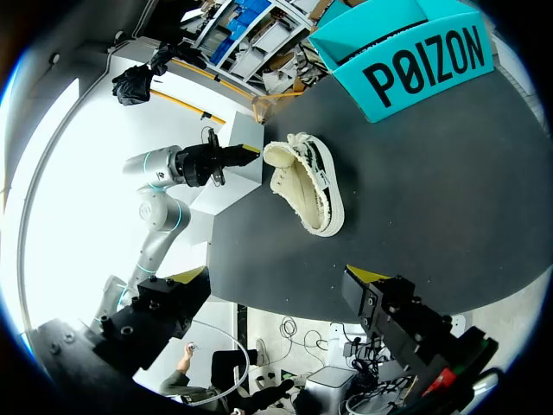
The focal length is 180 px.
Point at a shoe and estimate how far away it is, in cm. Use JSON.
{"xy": [304, 194], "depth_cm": 37.3}
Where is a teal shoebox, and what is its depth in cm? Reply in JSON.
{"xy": [389, 73], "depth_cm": 20.1}
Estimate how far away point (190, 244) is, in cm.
153.2
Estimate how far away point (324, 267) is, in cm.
33.3
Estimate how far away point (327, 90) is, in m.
0.458
